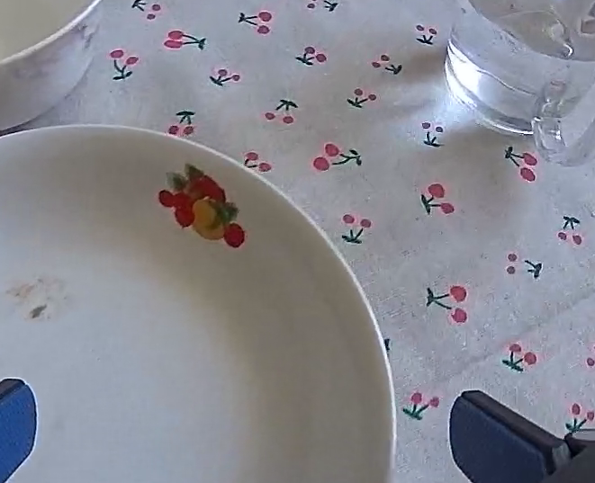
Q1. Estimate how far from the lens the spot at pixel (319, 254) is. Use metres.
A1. 0.196 metres

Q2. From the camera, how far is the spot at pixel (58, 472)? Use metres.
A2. 0.185 metres

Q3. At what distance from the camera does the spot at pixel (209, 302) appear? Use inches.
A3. 8.4 inches

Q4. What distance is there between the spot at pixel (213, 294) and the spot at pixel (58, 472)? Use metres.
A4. 0.075 metres

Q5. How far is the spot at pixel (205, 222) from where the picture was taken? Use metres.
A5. 0.213 metres

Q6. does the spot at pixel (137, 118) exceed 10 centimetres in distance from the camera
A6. yes

